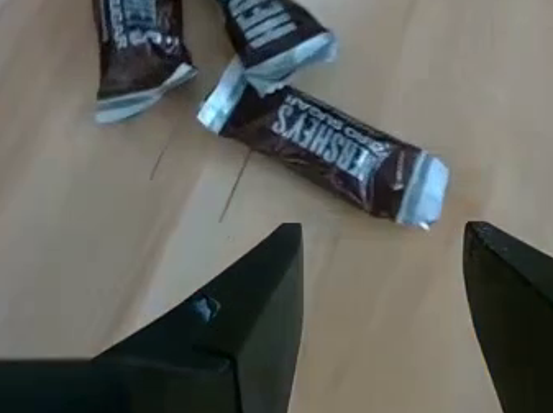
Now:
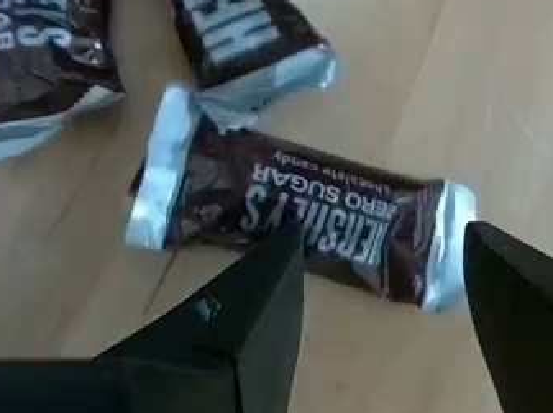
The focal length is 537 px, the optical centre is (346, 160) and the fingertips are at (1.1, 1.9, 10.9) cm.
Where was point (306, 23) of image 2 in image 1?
[313, 20]
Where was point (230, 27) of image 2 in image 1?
[263, 25]
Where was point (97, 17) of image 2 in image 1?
[176, 23]
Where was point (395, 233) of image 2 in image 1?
[381, 168]
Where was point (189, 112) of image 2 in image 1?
[239, 82]
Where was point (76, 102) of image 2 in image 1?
[167, 79]
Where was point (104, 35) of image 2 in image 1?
[180, 35]
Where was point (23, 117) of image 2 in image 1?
[134, 91]
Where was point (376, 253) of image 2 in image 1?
[365, 174]
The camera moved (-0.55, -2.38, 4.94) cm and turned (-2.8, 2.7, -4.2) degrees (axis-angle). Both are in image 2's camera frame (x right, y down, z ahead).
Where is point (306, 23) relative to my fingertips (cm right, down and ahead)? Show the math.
In image 1: (313, 20)
Lens distortion: small
Without the rotation = (313, 20) rotated by (2.8, -2.7, 4.2) degrees = (298, -12)
Parallax in y = -12 - 23 = -35 px
Pixels from centre = -12 - 160 = -172 px
Depth = (focal length * move down - pixels from centre * move ahead) / parallax = (537 * (-2.38) - (-172) * 4.94) / (-35) = (-1278.06 - (-849.68)) / (-35) = -428.38 / (-35) = 12.2 cm
Right of the camera = (x - centre x) * depth / focal length = (306 - 346) * 12.2 / 537 = -0.9 cm
Down from the camera = (y - centre y) * depth / focal length = (23 - 160) * 12.2 / 537 = -3.1 cm
From the fingertips = (right, down, depth) - fingertips = (-0.9, -3.1, 12.2) - (1.1, 1.9, 10.9) = (-2.0, -5.0, 1.3) cm
Is that point where the fingertips would close? no
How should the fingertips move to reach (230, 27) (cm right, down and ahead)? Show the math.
In image 1: (263, 25)
Lens distortion: small
Without the rotation = (263, 25) rotated by (2.8, -2.7, 4.2) degrees = (247, -11)
Parallax in y = -11 - 27 = -38 px
Pixels from centre = -11 - 160 = -171 px
Depth = (focal length * move down - pixels from centre * move ahead) / parallax = (537 * (-2.38) - (-171) * 4.94) / (-38) = (-1278.06 - (-844.74)) / (-38) = -433.32 / (-38) = 11.4 cm
Right of the camera = (x - centre x) * depth / focal length = (230 - 346) * 11.4 / 537 = -2.5 cm
Down from the camera = (y - centre y) * depth / focal length = (27 - 160) * 11.4 / 537 = -2.8 cm
From the fingertips = (right, down, depth) - fingertips = (-2.5, -2.8, 11.4) - (1.1, 1.9, 10.9) = (-3.6, -4.7, 0.5) cm
Is that point where the fingertips would close? no
